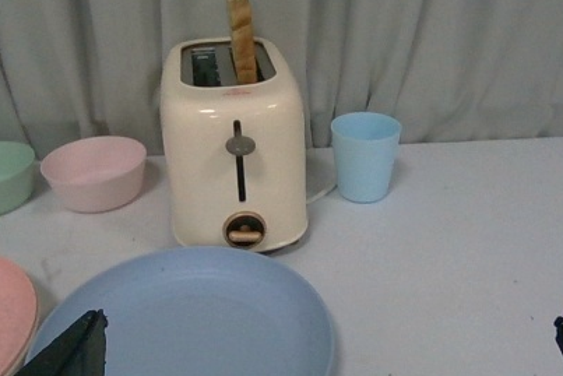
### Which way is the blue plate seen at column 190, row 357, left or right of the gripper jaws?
left

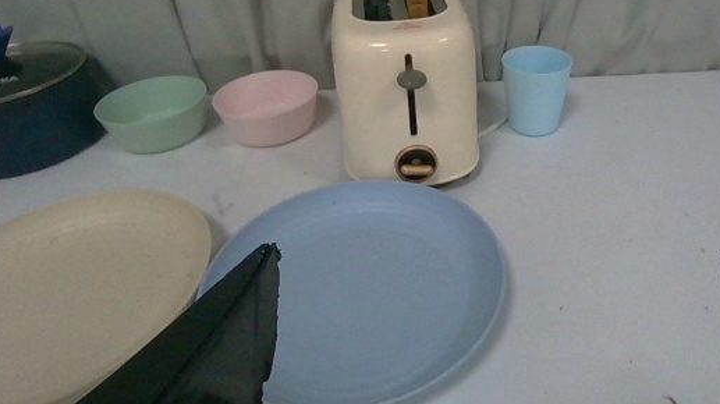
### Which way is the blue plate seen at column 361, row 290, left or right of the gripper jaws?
left

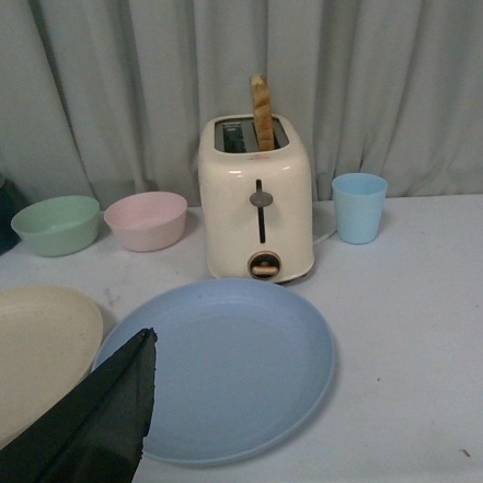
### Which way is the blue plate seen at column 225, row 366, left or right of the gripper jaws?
left

